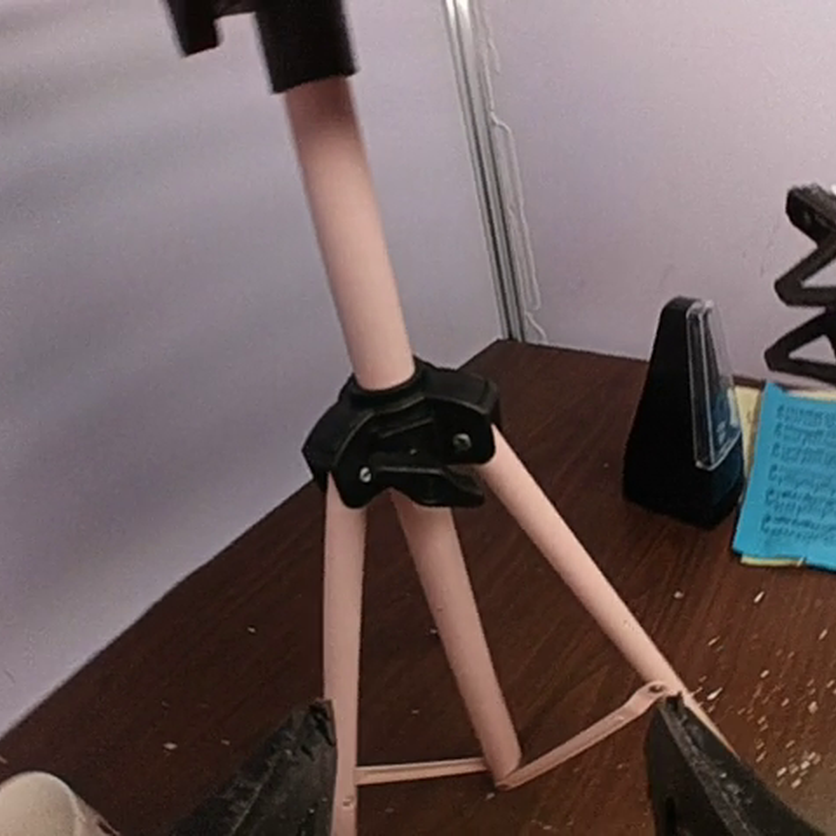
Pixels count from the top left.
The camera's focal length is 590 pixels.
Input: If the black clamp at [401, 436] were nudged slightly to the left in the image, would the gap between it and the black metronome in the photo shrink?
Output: No
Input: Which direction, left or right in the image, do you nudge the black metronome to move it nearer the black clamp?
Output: Left
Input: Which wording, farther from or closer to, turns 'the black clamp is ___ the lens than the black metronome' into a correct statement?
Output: Closer to
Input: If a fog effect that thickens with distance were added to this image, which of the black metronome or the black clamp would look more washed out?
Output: The black metronome
